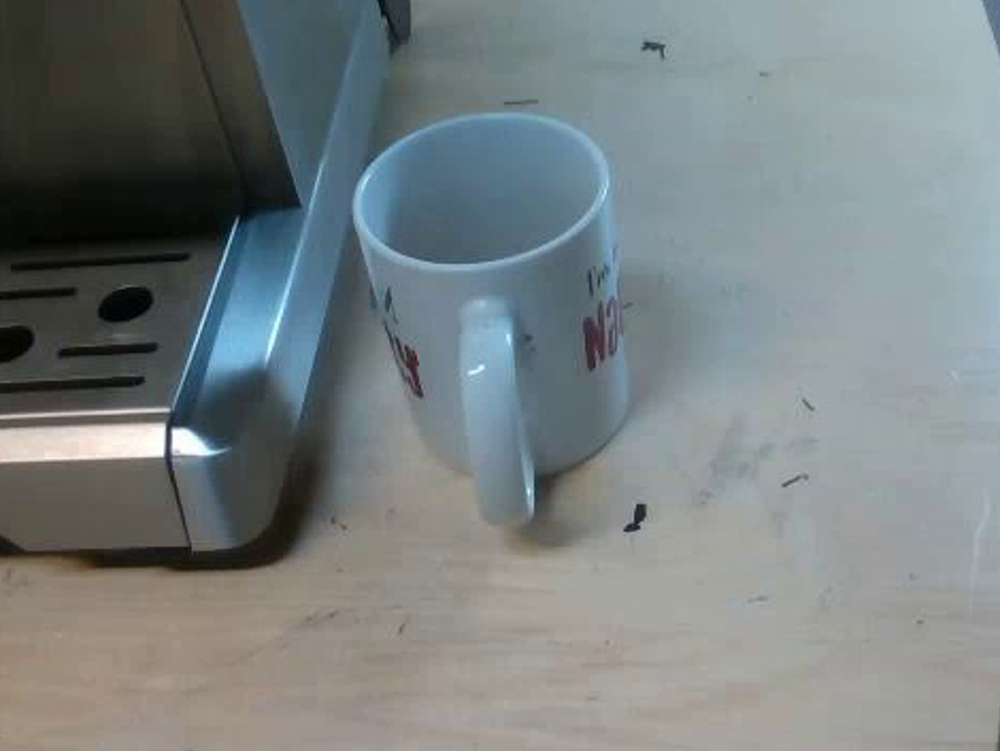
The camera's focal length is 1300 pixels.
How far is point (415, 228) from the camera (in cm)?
44.3
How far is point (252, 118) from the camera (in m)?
0.459
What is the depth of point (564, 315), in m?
0.409
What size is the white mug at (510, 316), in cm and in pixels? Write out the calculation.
Real span ≈ 12.3 cm
Endpoints: (463, 118), (548, 476)
Span in pixels = √((548 - 463)² + (476 - 118)²) = 368 px
